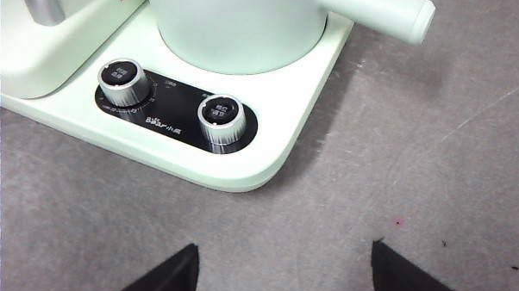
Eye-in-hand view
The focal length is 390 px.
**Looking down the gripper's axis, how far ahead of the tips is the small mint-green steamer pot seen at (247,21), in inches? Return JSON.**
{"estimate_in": 8}

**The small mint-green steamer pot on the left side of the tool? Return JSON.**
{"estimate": true}

